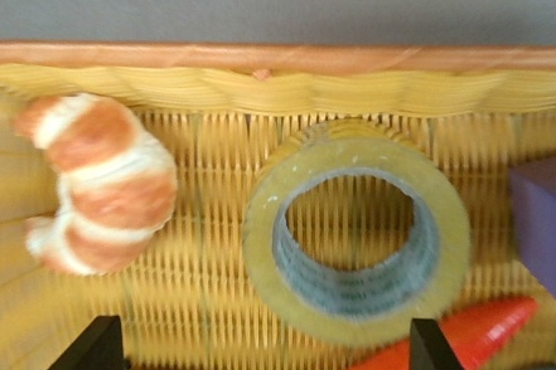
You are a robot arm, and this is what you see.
[request] Answer with one object name: which is closer to the gripper's fingertips, the croissant or the basket located at (484, 110)?
[reply] croissant
[request] In this photo, is the tape on the right or the left side of the gripper?
[reply] right
[request] quick one: in the image, would the croissant go down or up to get to the tape?
[reply] down
